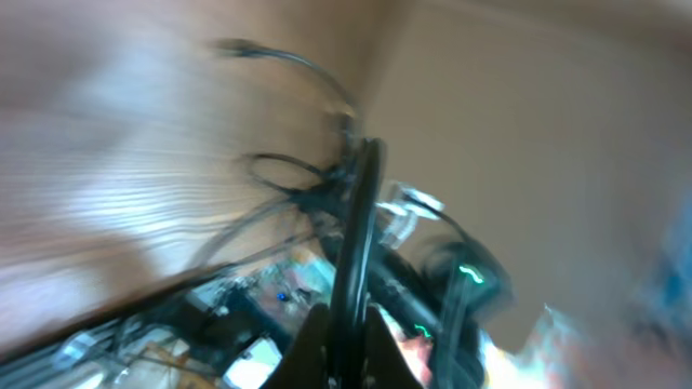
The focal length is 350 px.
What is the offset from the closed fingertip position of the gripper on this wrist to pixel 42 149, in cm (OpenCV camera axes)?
(-27.1, -7.5, 21.4)

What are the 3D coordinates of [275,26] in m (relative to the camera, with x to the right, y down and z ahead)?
(-0.104, -0.246, 0.507)

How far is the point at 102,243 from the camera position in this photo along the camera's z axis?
1.340 feet

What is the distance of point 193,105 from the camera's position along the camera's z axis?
43.8 cm

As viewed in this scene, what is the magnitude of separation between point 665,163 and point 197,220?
0.978 m

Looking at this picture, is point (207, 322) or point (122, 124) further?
point (207, 322)

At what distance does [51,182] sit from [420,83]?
816mm

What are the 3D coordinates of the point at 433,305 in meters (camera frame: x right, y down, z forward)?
(0.090, 0.115, 0.368)

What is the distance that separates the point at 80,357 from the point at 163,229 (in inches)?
7.17

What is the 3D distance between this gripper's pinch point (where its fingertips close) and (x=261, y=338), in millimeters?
473

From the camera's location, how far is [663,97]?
29.90 inches

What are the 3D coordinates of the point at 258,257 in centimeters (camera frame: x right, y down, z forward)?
(-20.0, 14.1, 79.7)

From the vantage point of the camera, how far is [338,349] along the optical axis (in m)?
0.076

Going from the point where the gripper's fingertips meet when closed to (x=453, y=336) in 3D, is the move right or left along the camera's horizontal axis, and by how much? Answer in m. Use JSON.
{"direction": "right", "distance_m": 0.109}

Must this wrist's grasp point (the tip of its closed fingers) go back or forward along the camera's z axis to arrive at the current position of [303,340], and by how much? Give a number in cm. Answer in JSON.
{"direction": "back", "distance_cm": 2.6}

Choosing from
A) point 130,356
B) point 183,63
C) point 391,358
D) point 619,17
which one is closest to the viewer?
point 391,358

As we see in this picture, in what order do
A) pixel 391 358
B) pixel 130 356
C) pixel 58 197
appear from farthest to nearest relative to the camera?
pixel 130 356 > pixel 58 197 > pixel 391 358

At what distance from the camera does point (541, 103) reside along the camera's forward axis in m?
0.842

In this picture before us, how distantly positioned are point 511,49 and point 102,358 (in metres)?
1.005

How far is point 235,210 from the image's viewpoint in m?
0.627

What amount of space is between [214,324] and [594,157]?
881 millimetres

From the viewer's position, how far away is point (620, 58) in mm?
777

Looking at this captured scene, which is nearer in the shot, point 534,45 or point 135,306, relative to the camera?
point 135,306

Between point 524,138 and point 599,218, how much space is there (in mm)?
258

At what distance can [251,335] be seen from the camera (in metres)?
0.508

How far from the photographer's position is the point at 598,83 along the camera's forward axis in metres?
0.797
